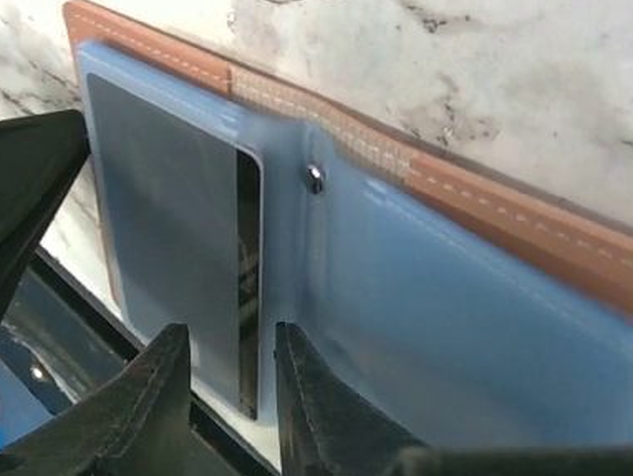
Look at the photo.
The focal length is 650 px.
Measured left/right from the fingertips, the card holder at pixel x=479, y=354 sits 4.4 centimeters right.
